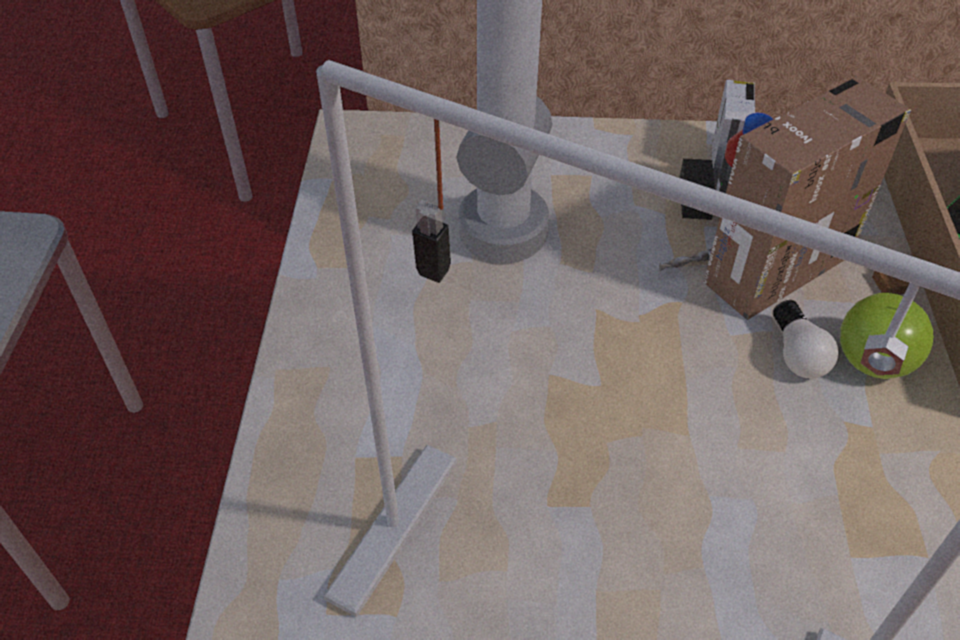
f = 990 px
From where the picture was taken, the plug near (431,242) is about 20.2 in away.
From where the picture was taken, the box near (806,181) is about 33.3 in away.
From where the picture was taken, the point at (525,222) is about 39.7 in away.
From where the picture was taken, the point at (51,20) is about 103.1 in away.
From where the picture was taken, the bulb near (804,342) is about 35.2 in away.
